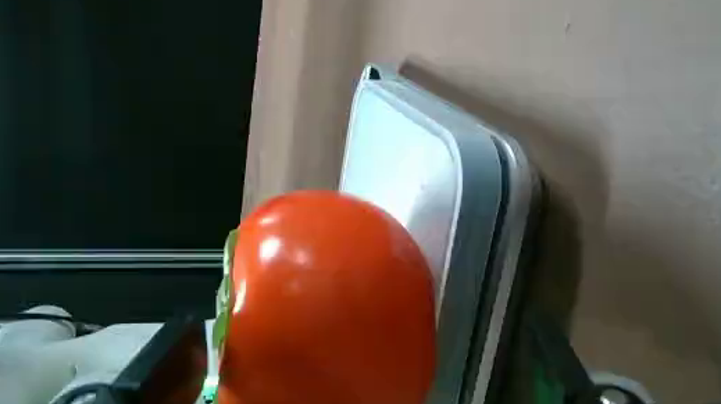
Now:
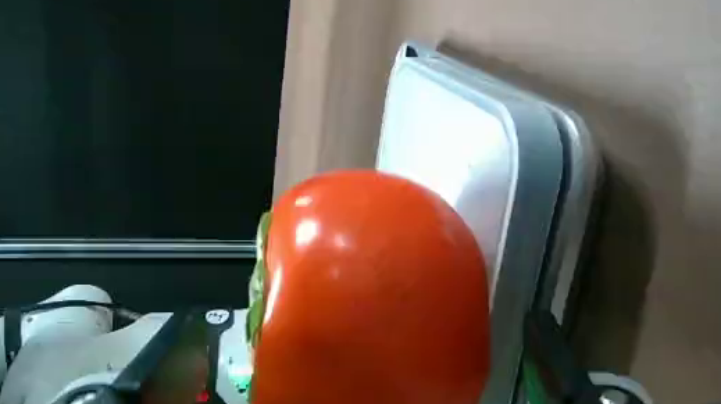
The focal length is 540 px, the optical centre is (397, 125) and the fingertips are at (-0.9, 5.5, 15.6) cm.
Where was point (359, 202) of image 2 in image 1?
[318, 221]
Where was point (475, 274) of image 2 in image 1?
[423, 286]
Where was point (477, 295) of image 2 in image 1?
[424, 305]
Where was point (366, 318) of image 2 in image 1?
[321, 325]
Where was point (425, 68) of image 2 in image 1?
[385, 92]
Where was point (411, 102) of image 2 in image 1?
[372, 123]
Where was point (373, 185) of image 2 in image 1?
[331, 206]
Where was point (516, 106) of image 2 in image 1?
[461, 133]
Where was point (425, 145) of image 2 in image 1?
[384, 164]
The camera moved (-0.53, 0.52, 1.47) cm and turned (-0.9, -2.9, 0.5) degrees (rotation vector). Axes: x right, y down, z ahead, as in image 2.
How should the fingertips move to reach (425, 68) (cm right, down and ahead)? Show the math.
Match in image 1: (385, 92)
Lens distortion: small
Without the rotation = (385, 92) rotated by (0.9, 2.9, -0.5) degrees = (412, 83)
Parallax in y = 83 - 68 = 15 px
Pixels from centre = 83 - 125 = -42 px
Depth = (focal length * move down - pixels from centre * move ahead) / parallax = (540 * 0.52 - (-42) * 1.47) / 15 = (280.8 - (-61.74)) / 15 = 342.54 / 15 = 22.8 cm
Right of the camera = (x - centre x) * depth / focal length = (425 - 397) * 22.8 / 540 = 1.2 cm
Down from the camera = (y - centre y) * depth / focal length = (68 - 125) * 22.8 / 540 = -2.4 cm
Offset = (right, down, depth) - fingertips = (1.2, -2.4, 22.8) - (-0.9, 5.5, 15.6) = (2.1, -7.9, 7.2) cm
Between the fingers? no
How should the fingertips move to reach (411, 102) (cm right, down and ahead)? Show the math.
Match in image 1: (372, 123)
Lens distortion: small
Without the rotation = (372, 123) rotated by (0.9, 2.9, -0.5) degrees = (399, 115)
Parallax in y = 115 - 102 = 13 px
Pixels from centre = 115 - 125 = -10 px
Depth = (focal length * move down - pixels from centre * move ahead) / parallax = (540 * 0.52 - (-10) * 1.47) / 13 = (280.8 - (-14.7)) / 13 = 295.5 / 13 = 22.7 cm
Right of the camera = (x - centre x) * depth / focal length = (411 - 397) * 22.7 / 540 = 0.6 cm
Down from the camera = (y - centre y) * depth / focal length = (102 - 125) * 22.7 / 540 = -1.0 cm
Offset = (right, down, depth) - fingertips = (0.6, -1.0, 22.7) - (-0.9, 5.5, 15.6) = (1.5, -6.5, 7.1) cm
Between the fingers? no
